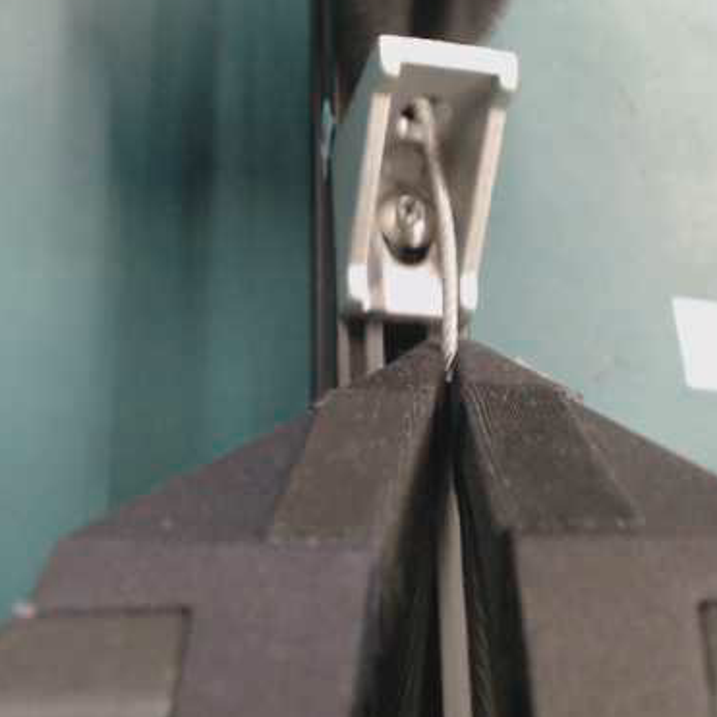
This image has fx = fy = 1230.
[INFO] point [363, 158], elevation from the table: 0.051 m.
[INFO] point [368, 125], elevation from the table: 0.055 m.
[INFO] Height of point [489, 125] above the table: 0.057 m.
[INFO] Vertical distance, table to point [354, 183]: 0.046 m.
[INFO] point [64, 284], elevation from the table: 0.000 m.
